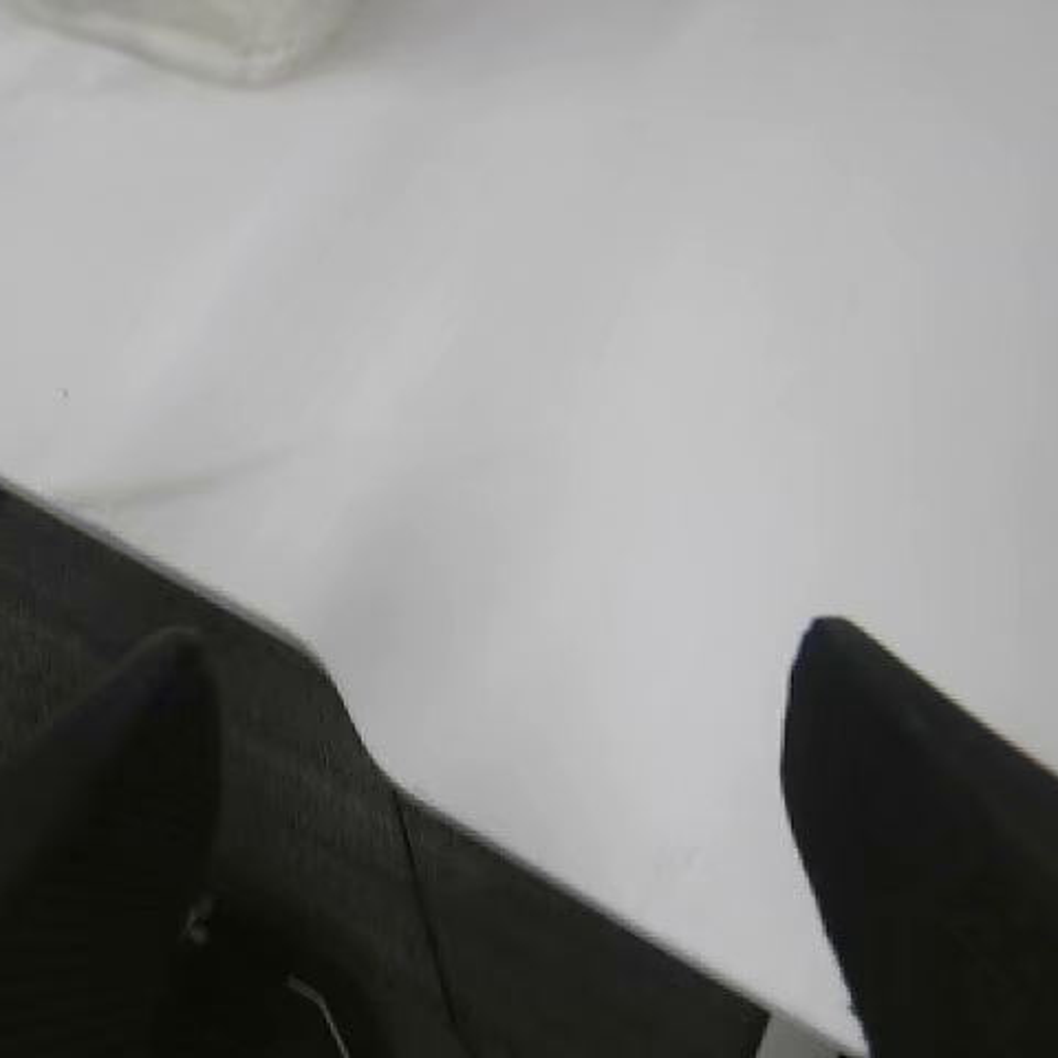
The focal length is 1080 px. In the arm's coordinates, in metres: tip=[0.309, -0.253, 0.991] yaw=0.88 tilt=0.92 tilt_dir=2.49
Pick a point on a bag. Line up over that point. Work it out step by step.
Bag: pixel (225, 34)
Going straight down, the gripper lands at: (547, 1021)
Gap right in the image ≈ -0.118 m
Gap up in the image ≈ 0.339 m
Image right, in the arm's axes = (cos(yaw), sin(yaw)) = (cos(0.88), sin(0.88)) = (0.637, 0.771)
Image up, in the arm's axes = (-sin(yaw), cos(yaw)) = (-0.771, 0.637)
Move = gap right × image right + gap up × image up = -0.118 × (0.637, 0.771) + 0.339 × (-0.771, 0.637) = (-0.337, 0.125) m
Target = tip + move = (0.309, -0.253) + (-0.337, 0.125) = (-0.028, -0.128) m
Distance to move = √((-0.337)² + 0.125²) = 0.359 m
Lined up before moving (within 0.02 m)? 0.359 ≥ 0.02, so no
